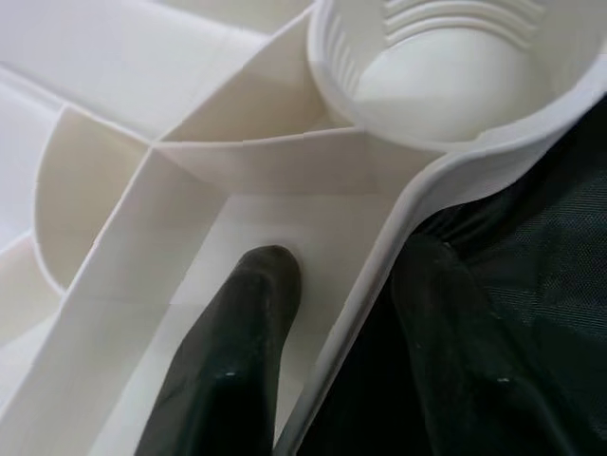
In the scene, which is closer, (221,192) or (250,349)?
(250,349)

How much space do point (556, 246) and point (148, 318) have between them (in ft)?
0.372

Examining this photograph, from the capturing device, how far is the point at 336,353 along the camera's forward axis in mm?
73

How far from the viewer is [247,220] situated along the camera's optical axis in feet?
0.379

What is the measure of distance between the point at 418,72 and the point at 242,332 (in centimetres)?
8.8

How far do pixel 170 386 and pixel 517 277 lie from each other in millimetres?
82

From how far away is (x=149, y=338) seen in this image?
0.115 meters

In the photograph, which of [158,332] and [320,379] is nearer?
[320,379]

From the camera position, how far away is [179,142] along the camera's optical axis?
0.109 metres

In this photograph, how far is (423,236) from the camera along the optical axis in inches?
3.19

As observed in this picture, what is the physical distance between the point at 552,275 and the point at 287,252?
0.066 m

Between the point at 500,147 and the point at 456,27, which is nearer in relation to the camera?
the point at 500,147

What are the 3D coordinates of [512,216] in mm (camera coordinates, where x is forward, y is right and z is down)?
(98, 53, -3)

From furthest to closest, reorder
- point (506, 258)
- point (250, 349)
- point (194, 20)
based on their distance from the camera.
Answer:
point (194, 20), point (506, 258), point (250, 349)

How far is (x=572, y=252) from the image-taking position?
95 mm

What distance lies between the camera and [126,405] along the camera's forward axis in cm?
10.9

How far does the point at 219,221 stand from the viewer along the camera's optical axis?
4.71 inches

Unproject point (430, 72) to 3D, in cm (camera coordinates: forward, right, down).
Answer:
(10.9, 3.5, -4.4)

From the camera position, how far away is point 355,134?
7.9 cm

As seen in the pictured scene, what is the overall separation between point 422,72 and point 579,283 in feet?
0.224

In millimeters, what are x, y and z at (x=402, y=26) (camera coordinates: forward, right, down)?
(106, 27, -56)

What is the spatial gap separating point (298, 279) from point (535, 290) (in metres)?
0.058

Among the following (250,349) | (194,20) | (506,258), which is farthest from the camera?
(194,20)
